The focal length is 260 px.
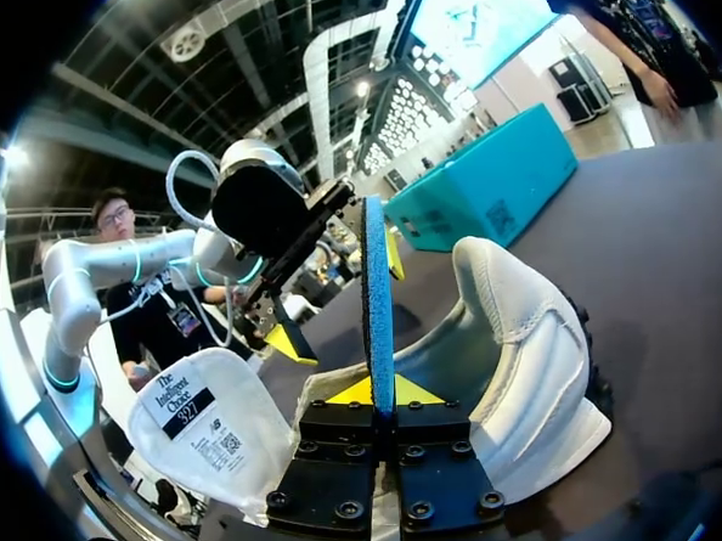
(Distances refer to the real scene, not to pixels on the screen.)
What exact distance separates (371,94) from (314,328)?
7.922 m

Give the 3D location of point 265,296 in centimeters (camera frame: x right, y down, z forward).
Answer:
(-8.3, 2.1, 20.9)

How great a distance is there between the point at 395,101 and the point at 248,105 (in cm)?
426.1

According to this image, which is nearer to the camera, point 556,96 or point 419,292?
point 419,292

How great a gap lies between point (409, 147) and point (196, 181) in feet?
19.786

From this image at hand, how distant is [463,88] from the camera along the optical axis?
4900 mm

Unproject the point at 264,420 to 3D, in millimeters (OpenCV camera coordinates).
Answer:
(-57, 83, 120)

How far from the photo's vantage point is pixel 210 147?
5282mm

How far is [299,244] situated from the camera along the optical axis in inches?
8.79

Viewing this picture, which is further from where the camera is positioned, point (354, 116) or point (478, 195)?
point (354, 116)

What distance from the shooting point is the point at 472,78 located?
1162 mm

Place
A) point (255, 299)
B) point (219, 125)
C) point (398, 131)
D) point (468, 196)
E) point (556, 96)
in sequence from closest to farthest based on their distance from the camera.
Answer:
point (255, 299), point (468, 196), point (556, 96), point (219, 125), point (398, 131)

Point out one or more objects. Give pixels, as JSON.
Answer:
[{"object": "tongue", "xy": [213, 427]}, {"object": "insole", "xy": [377, 302]}]

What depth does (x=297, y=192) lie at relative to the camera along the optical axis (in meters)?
0.212

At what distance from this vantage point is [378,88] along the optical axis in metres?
6.301

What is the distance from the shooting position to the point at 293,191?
0.209 m

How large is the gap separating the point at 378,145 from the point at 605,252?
811.7 cm

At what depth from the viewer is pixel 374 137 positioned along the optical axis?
729.0 centimetres
